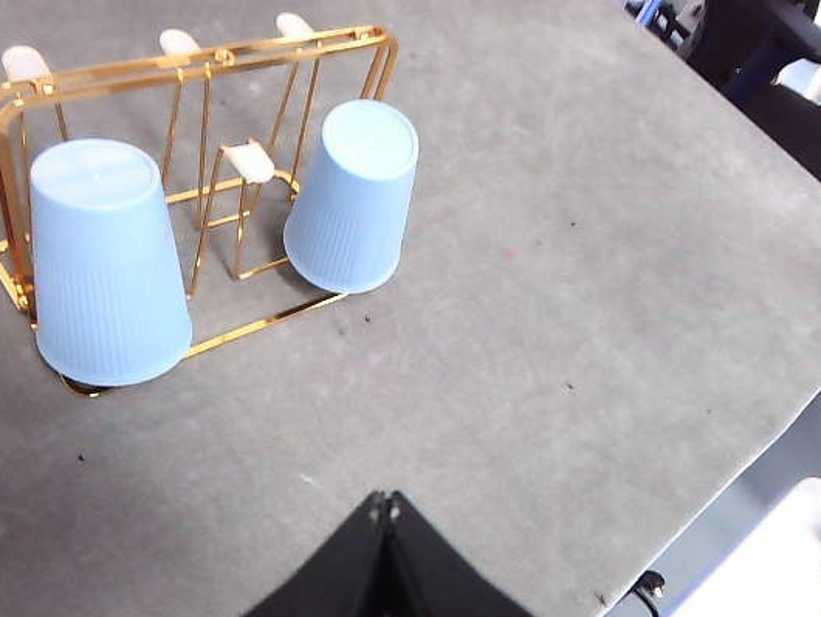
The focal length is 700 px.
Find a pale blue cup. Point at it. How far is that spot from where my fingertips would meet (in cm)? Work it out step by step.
Where the fingertips would meet: at (384, 515), depth ≈ 13.3 cm
Pale blue cup: at (113, 318), depth ≈ 35.3 cm
Forward = object depth - fingertip depth = 35.3 - 13.3 = 22.0 cm
Right of the fingertips ≈ -13.5 cm
Down from the fingertips ≈ -5.4 cm
Distance = √(forward² + right² + down²) = √(22.0² + (-13.5)² + (-5.4)²) = 26.4 cm
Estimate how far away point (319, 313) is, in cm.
51.2
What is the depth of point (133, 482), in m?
0.407
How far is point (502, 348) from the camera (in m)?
0.545
